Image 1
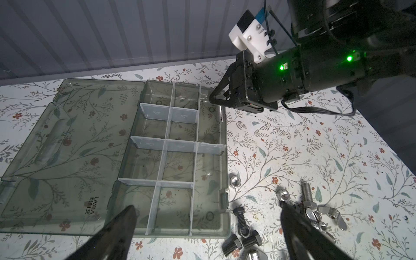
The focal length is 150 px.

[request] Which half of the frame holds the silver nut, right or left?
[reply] right
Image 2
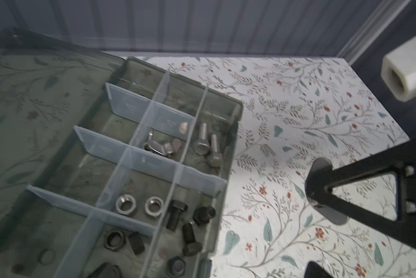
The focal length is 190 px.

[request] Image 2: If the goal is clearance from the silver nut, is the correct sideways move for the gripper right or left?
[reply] right
